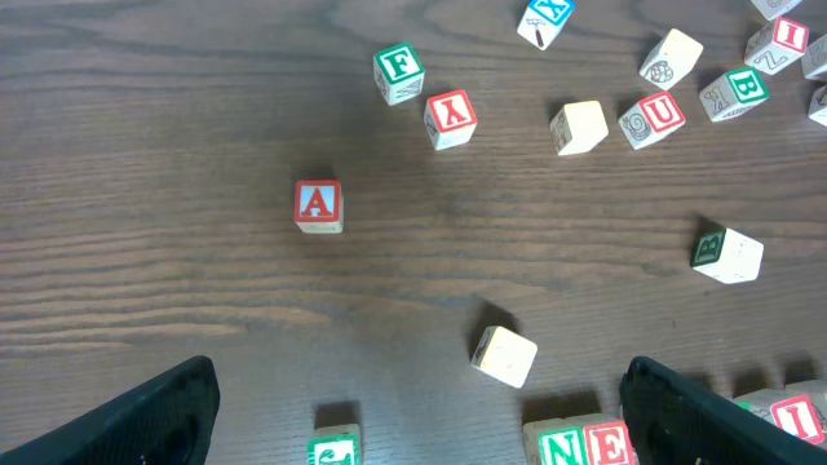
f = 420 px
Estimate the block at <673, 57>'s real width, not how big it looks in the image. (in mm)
Roughly 35 mm
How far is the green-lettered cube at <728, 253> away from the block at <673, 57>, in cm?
Roughly 16.4 cm
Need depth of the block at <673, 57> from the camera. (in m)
Roughly 0.341 m
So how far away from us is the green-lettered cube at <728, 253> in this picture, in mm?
Roughly 303 mm
